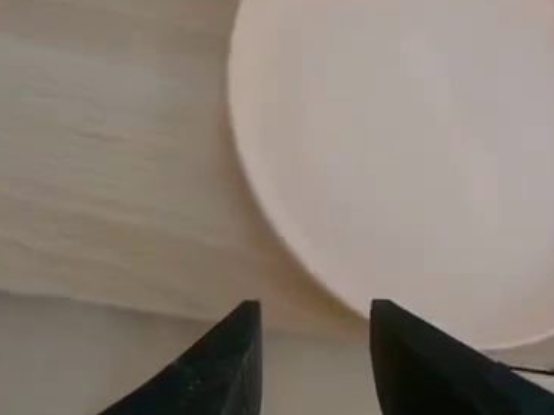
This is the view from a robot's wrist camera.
Q1. What is the depth value of the cream plate near x=446, y=139?
A. 11 cm
B. 20 cm
A1. B.

Q2. how far away is the spot at pixel x=457, y=98 from the camera in this shot
A. 69 cm
B. 38 cm
C. 11 cm
D. 21 cm
A2. D.

Q3. The spot at pixel x=305, y=247 nearer to the lens than the spot at pixel x=458, y=144?
A. No
B. Yes
A3. B.

Q4. what depth is the spot at pixel x=296, y=328 at
A. 18 cm
B. 10 cm
A4. A.

Q5. How far would I have to move to get from the spot at pixel x=296, y=328 to the cream plate near x=446, y=139 in a straight line?
A. 10 cm
B. 18 cm
C. 5 cm
A5. A.

Q6. Need depth of the spot at pixel x=43, y=374 from the camera.
A. 31 cm
B. 19 cm
A6. B.

Q7. How far is the spot at pixel x=196, y=58 from where the picture was taken?
A. 9 cm
B. 19 cm
C. 40 cm
A7. B.

Q8. i need the depth for the spot at pixel x=174, y=298
A. 2 cm
B. 8 cm
C. 4 cm
D. 17 cm
A8. D.

